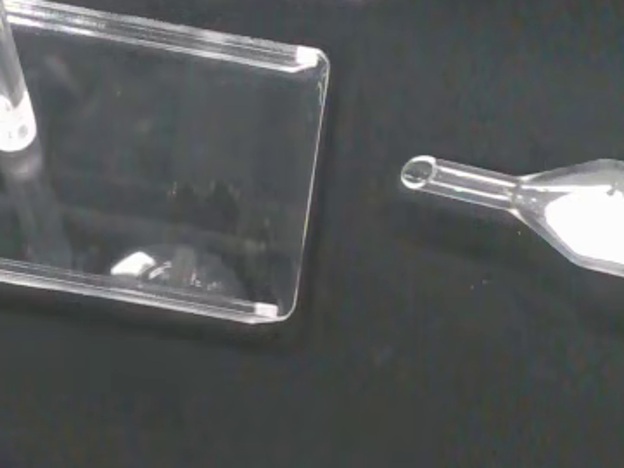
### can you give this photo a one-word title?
transparent

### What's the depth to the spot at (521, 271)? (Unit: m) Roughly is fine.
Roughly 0.35 meters from the viewpoint.

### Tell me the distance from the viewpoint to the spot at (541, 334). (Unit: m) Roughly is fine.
The camera is 0.35 meters from the spot at (541, 334).

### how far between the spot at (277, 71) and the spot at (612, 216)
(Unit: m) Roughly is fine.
The distance is about 0.12 meters.

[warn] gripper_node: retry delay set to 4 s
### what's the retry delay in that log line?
the retry delay is 4 s.

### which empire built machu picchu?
the inca empire

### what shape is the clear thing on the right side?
it has a narrow tube-like neck that flares out into a wider body.

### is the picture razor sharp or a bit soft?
a bit soft

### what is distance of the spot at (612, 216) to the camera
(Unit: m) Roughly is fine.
0.35 meters.

